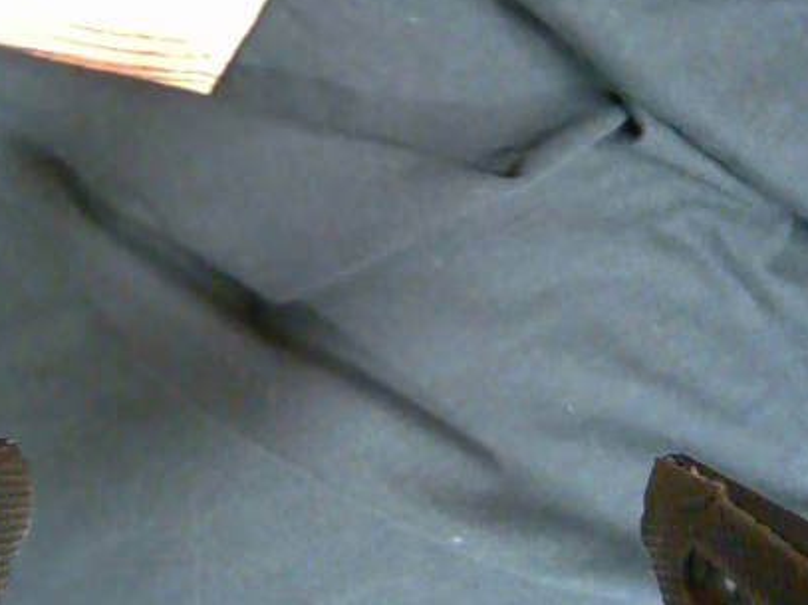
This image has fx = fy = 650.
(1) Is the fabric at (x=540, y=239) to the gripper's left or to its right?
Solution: right
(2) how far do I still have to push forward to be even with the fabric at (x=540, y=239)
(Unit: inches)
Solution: 6.2
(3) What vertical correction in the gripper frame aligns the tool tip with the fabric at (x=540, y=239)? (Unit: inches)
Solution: down 1.3
